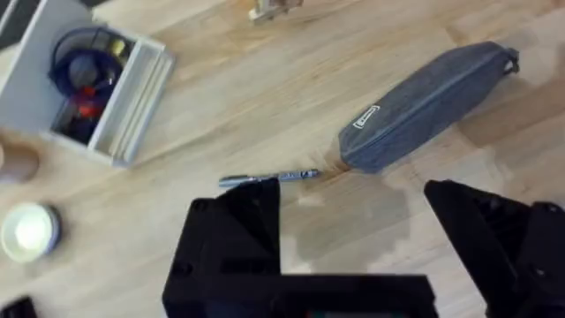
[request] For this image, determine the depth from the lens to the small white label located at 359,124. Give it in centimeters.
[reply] Roughly 41.2 centimeters.
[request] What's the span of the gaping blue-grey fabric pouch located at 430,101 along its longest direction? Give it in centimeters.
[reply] Roughly 23.3 centimeters.
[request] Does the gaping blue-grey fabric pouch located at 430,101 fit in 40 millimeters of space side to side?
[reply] No.
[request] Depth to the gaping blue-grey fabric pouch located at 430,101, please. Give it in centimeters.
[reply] Roughly 37.2 centimeters.
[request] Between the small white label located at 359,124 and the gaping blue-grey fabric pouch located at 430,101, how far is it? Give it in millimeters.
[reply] Roughly 85 millimeters.
